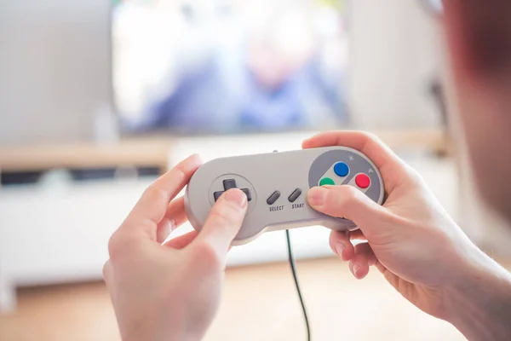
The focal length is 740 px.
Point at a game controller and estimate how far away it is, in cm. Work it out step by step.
Pixel: (280, 187)
Edges: (185, 199), (381, 176)
Size in the image = √((381 − 185)² + (199 − 176)²) = 197 px
True size ≈ 14.4 cm
Depth = focal length × true size / size in the image = 740 × 14.4 / 197 = 54.1 cm
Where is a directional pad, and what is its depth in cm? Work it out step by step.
Pixel: (231, 186)
Edges: (215, 192), (249, 190)
Size in the image = √((249 − 215)² + (192 − 190)²) = 34 px
True size ≈ 2.5 cm
Depth = focal length × true size / size in the image = 740 × 2.5 / 34 = 54.4 cm
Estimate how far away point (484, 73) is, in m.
0.304
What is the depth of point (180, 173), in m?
0.521
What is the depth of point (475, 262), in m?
0.497
